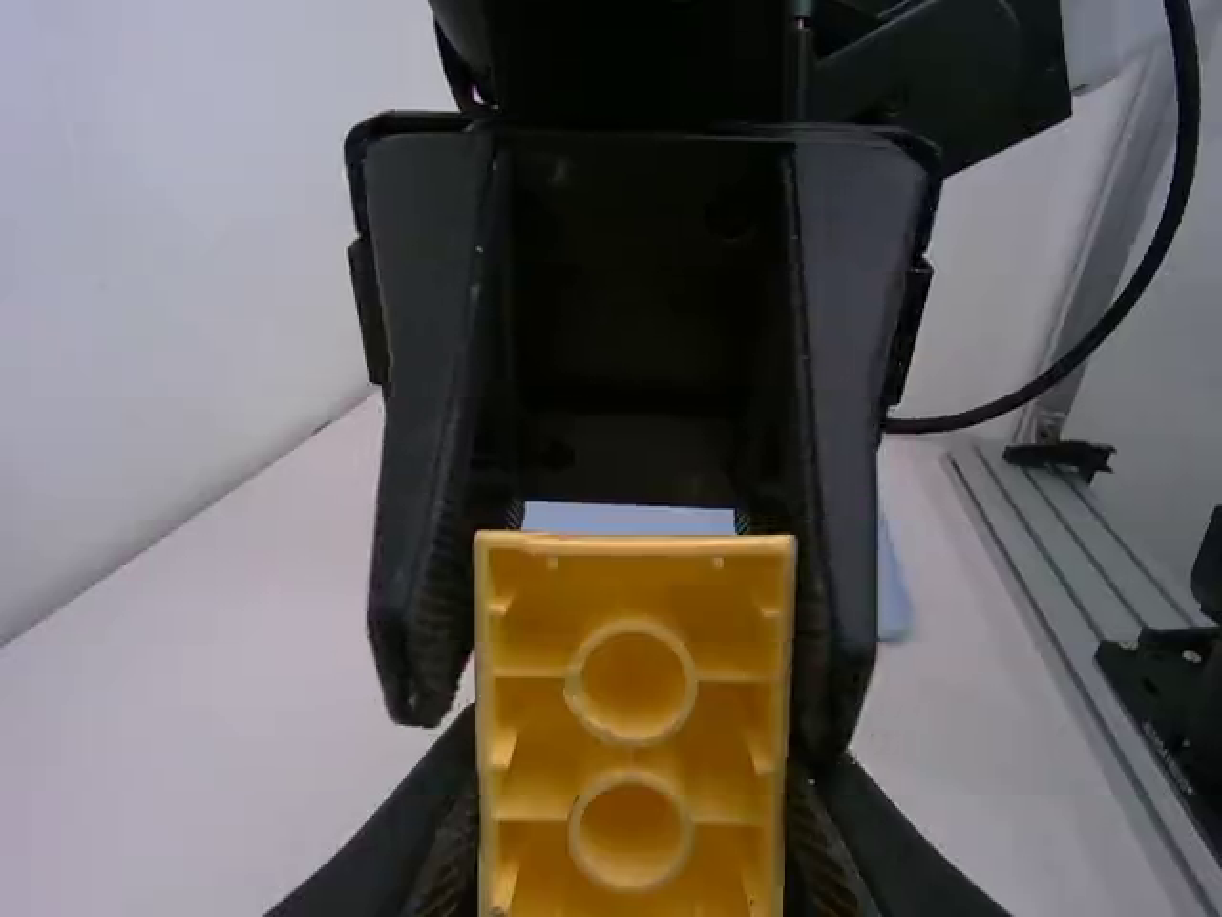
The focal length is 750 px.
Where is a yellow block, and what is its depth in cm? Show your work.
Position in the image: (632, 715)
Endpoints: (478, 724), (787, 724)
Apparent size = 787 - 478 = 309 px
True size ≈ 2.9 cm
Distance = focal length · true size / apparent size = 750 · 2.9 / 309 = 7.0 cm
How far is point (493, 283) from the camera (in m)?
0.101
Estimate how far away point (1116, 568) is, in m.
0.639
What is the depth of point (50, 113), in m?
0.444
